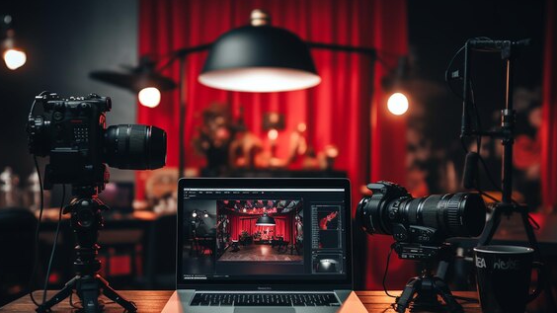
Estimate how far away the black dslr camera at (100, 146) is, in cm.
106.3
